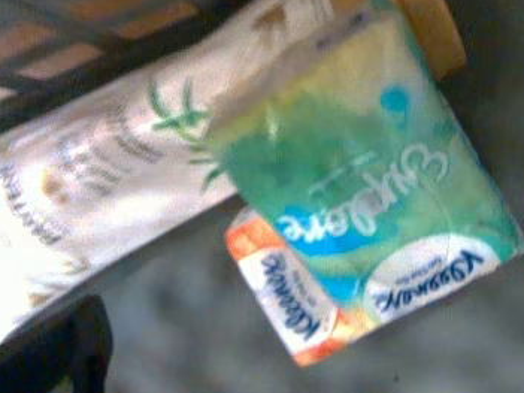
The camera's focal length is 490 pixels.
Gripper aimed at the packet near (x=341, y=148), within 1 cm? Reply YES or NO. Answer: NO
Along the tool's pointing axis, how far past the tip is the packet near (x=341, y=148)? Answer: 2.3 cm or so.
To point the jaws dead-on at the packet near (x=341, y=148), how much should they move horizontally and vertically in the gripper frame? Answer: The gripper should go 0.2 cm to the right and 2.6 cm up.
